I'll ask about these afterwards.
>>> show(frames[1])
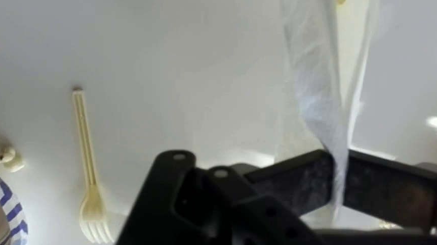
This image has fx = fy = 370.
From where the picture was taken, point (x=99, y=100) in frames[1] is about thirty-two centimetres away.
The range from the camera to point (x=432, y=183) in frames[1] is eleven centimetres.
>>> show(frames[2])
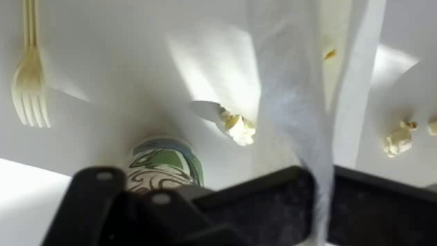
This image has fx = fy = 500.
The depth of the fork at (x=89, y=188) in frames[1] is thirty-five centimetres.
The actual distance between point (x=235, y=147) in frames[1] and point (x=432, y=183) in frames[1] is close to twenty-two centimetres.
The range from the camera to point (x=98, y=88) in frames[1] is thirty-one centimetres.
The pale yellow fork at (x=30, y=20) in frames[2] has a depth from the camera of thirty-five centimetres.
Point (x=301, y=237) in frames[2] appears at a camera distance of fourteen centimetres.
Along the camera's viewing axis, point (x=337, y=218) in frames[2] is fifteen centimetres out.
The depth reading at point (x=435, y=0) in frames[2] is thirty-three centimetres.
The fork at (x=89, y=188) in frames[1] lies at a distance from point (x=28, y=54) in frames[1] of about thirteen centimetres.
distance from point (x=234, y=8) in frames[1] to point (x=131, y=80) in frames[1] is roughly ten centimetres
